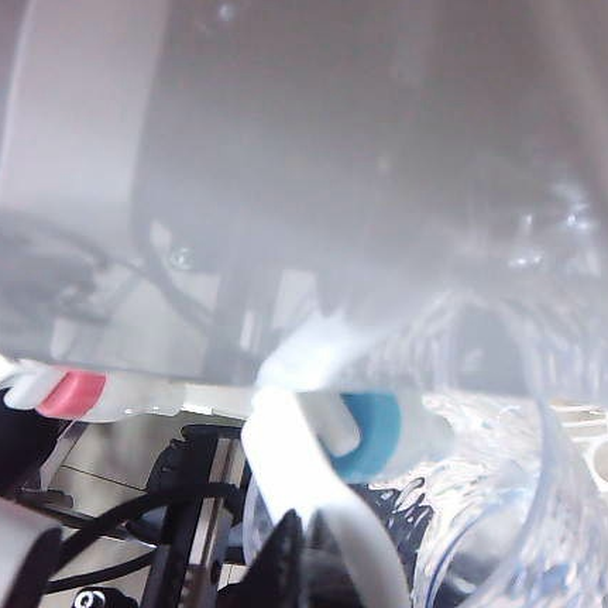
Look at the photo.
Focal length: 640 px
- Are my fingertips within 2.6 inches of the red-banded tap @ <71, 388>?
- No
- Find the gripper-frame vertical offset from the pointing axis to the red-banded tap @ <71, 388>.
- Down: 1.8 inches
